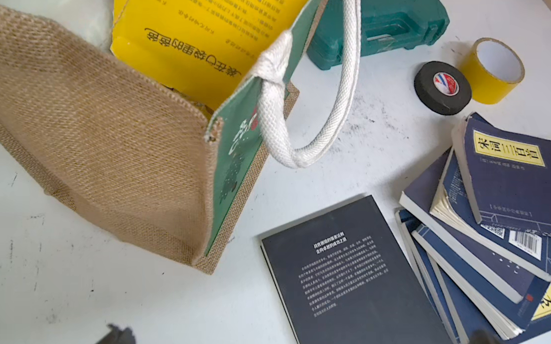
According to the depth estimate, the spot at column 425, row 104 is 486 mm from the camera.
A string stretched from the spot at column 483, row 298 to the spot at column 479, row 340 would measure 294 mm.
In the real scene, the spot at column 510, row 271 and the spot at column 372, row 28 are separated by 352 mm, point to point.
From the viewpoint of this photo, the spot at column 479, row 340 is 88 mm away.
